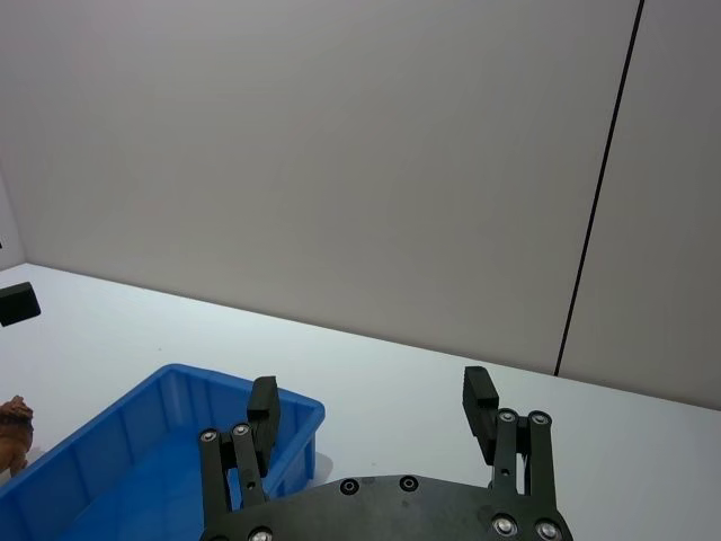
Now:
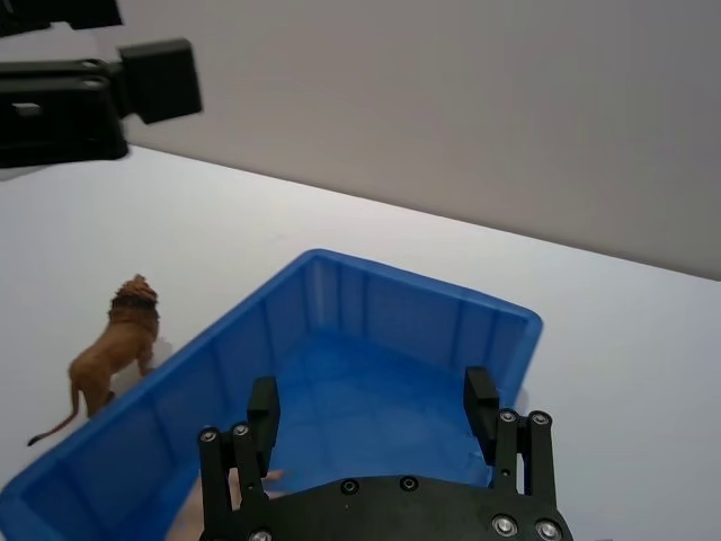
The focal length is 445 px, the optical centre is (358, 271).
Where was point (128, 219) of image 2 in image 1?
[17, 339]
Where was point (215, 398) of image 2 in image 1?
[75, 493]
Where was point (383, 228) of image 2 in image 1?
[247, 336]
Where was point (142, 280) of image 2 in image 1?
[20, 400]
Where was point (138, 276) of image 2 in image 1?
[16, 397]
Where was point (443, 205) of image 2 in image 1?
[299, 314]
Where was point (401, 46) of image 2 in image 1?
[255, 196]
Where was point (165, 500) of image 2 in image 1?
out of view
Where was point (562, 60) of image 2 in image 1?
[365, 211]
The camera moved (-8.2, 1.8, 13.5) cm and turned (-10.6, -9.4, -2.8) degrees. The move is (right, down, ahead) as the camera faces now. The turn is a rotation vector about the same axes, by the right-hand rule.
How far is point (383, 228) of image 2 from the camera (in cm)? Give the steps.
Same point in image 1: (247, 336)
Lens distortion: small
Corrected for the turn = (247, 336) rotated by (10.6, 9.4, 2.8) degrees = (322, 249)
Shift in x = 322 − 383 = -61 px
Pixels from centre = 322 − 358 = -36 px
Depth = (focal length × move right − pixels from centre × move ahead) ÷ shift = (445 × (-8.2) − (-36) × 13.5) ÷ (-61) = (-3649 − (-486)) ÷ (-61) = -3163 ÷ (-61) = 51.9 cm
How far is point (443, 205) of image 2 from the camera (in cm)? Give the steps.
Same point in image 1: (299, 314)
Lens distortion: small
Corrected for the turn = (299, 314) rotated by (10.6, 9.4, 2.8) degrees = (373, 230)
Shift in x = 373 − 443 = -70 px
Pixels from centre = 373 − 358 = 15 px
Depth = (focal length × move right − pixels from centre × move ahead) ÷ shift = (445 × (-8.2) − 15 × 13.5) ÷ (-70) = (-3649 − 202.5) ÷ (-70) = -3851.5 ÷ (-70) = 55.0 cm
